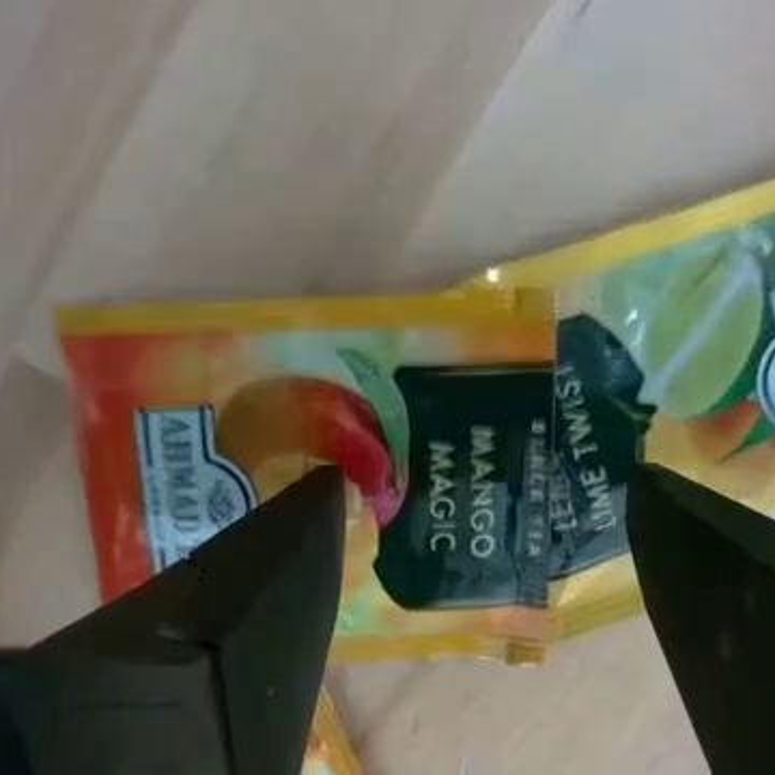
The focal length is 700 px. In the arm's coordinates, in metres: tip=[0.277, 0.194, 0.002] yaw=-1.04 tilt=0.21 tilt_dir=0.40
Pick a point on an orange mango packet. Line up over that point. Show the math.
Orange mango packet: at (388, 386)
Going straight down, the gripper lands at: (499, 493)
Gap right in the picture ≈ -0.018 m
Gap up in the picture ≈ 0.017 m
Picture right, in the arm's axes = (cos(yaw), sin(yaw)) = (cos(-1.04), sin(-1.04)) = (0.506, -0.862)
Picture up, in the arm's axes = (-sin(yaw), cos(yaw)) = (0.862, 0.506)
Move = gap right × picture right + gap up × picture up = -0.018 × (0.506, -0.862) + 0.017 × (0.862, 0.506) = (0.006, 0.024) m
Goal = tip + move = (0.277, 0.194) + (0.006, 0.024) = (0.283, 0.218) m
Distance to move = √(0.006² + 0.024²) = 0.025 m
Lined up before moving (within 0.02 m)? 0.025 ≥ 0.02, so no
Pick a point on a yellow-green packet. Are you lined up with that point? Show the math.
Yellow-green packet: at (733, 369)
Going straight down, the gripper lands at: (499, 493)
Gap right in the picture ≈ 0.039 m
Gap up in the picture ≈ 0.020 m
Picture right, in the arm's axes = (cos(yaw), sin(yaw)) = (cos(-1.04), sin(-1.04)) = (0.506, -0.862)
Picture up, in the arm's axes = (-sin(yaw), cos(yaw)) = (0.862, 0.506)
Move = gap right × picture right + gap up × picture up = 0.039 × (0.506, -0.862) + 0.020 × (0.862, 0.506) = (0.037, -0.023) m
Goal = tip + move = (0.277, 0.194) + (0.037, -0.023) = (0.314, 0.171) m
Distance to move = √(0.037² + (-0.023)²) = 0.044 m
Lined up (within 0.02 m)? 0.044 ≥ 0.02, so no
